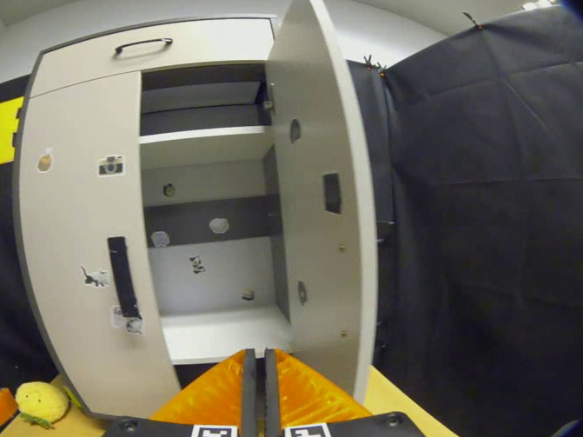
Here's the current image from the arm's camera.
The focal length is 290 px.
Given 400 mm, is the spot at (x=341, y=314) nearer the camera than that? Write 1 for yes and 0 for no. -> 1
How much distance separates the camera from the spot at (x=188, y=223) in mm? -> About 725 mm
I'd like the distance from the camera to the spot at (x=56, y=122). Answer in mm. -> About 308 mm
